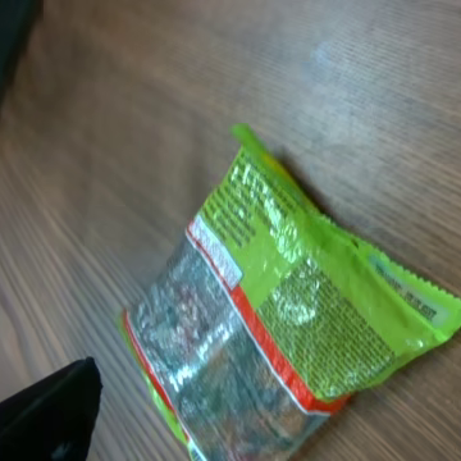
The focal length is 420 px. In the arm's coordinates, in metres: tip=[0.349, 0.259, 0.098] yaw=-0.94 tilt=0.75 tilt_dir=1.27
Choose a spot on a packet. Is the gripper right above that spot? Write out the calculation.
Packet: at (282, 318)
Where the gripper would land: (394, 341)
Gap right in the picture ≈ -0.051 m
Gap up in the picture ≈ 0.009 m
Picture right, in the arm's axes = (cos(yaw), sin(yaw)) = (cos(-0.94), sin(-0.94)) = (0.590, -0.808)
Picture up, in the arm's axes = (-sin(yaw), cos(yaw)) = (0.808, 0.590)
Move = gap right · picture right + gap up · picture up = -0.051 · (0.590, -0.808) + 0.009 · (0.808, 0.590) = (-0.023, 0.047) m
New position = tip + move = (0.349, 0.259) + (-0.023, 0.047) = (0.326, 0.306) m
Length of the move = √((-0.023)² + 0.047²) = 0.052 m
Lined up (within 0.02 m)? 0.052 ≥ 0.02, so no
